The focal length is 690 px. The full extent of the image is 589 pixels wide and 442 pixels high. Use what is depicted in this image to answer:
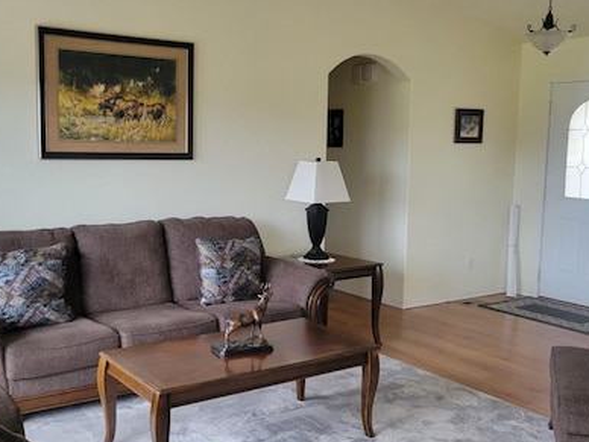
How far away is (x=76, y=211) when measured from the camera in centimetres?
428

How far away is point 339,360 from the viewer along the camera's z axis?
3.17 meters

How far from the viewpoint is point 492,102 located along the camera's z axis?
20.4ft

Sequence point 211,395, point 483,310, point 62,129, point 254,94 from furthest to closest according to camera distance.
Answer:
point 483,310 > point 254,94 > point 62,129 > point 211,395

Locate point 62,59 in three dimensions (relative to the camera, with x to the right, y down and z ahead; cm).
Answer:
(-137, -96, 412)

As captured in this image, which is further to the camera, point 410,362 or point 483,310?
point 483,310

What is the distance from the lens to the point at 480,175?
626 cm

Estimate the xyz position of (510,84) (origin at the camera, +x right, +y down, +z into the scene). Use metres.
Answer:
(2.02, -1.28, 6.33)

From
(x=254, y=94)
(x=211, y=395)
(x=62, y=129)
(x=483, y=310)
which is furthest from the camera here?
(x=483, y=310)

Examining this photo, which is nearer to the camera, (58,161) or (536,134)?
(58,161)

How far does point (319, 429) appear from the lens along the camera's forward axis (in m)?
3.41

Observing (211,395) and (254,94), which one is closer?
(211,395)

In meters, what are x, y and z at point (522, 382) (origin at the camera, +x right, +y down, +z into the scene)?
(1.38, 0.97, 4.12)

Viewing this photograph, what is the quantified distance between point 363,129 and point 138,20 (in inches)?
101

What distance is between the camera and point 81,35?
4.15 meters

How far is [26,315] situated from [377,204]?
3.44m

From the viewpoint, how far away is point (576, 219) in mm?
6014

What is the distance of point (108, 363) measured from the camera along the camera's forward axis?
3076mm

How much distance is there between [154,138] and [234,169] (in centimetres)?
64

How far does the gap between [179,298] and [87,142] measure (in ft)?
3.66

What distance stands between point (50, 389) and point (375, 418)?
1.62 meters

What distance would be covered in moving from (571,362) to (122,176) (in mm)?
2861

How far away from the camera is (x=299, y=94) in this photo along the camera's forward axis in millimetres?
5119
